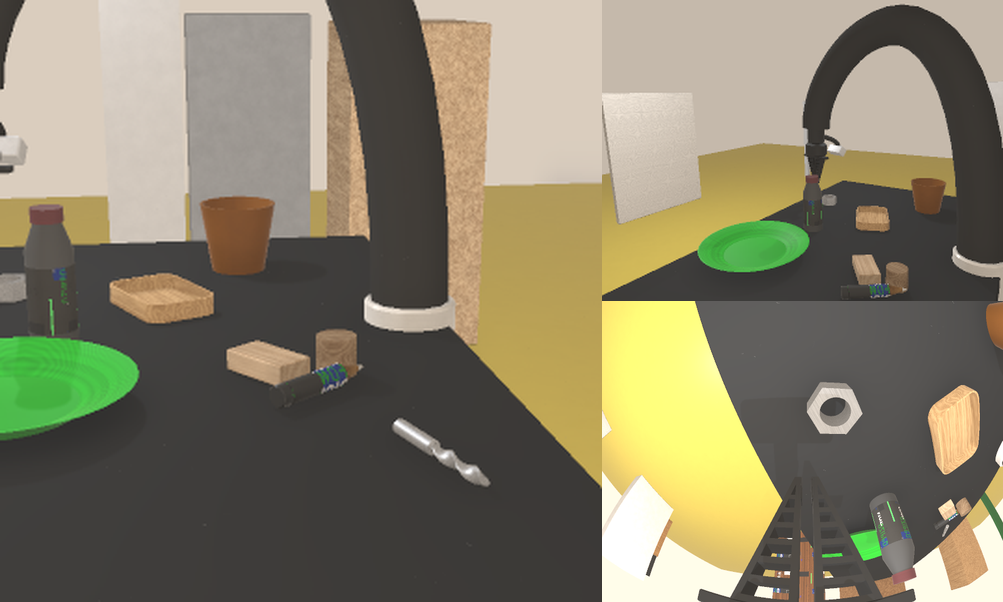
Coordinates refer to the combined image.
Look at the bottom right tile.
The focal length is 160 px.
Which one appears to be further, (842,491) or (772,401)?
(842,491)

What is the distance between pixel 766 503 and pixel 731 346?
1.35m

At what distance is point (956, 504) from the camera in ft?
0.83

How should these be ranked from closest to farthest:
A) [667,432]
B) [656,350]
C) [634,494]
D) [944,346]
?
[944,346], [656,350], [667,432], [634,494]

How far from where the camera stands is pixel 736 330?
0.323ft

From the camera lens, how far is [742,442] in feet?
3.12

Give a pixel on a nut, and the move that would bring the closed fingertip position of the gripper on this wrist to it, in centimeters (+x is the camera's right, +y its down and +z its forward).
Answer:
(839, 419), offset (2.9, -4.6, 3.2)

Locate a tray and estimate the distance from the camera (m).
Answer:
[954, 427], 0.138 m

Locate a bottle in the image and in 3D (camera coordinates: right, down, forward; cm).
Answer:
[893,537], at (11.1, 10.5, 15.7)

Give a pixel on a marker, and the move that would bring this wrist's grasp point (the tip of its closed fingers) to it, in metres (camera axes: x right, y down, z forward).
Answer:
(942,522), offset (0.356, 0.162, 0.174)

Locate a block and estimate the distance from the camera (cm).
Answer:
[947,510], 23.0 cm

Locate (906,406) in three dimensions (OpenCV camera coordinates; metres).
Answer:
(0.103, -0.044, 0.133)

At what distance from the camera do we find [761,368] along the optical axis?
12.0cm

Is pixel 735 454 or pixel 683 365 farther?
pixel 735 454

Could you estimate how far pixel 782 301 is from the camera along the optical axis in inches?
3.37

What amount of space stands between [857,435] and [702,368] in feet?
2.91

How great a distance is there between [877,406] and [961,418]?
12.9 centimetres

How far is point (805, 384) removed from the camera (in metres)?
0.13

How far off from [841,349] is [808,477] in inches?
5.62

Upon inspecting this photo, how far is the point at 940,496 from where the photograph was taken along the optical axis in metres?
0.23

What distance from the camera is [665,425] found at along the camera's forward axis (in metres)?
0.87

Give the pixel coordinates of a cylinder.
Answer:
(963, 506)

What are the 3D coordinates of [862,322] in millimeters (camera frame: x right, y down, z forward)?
(47, -101, 93)
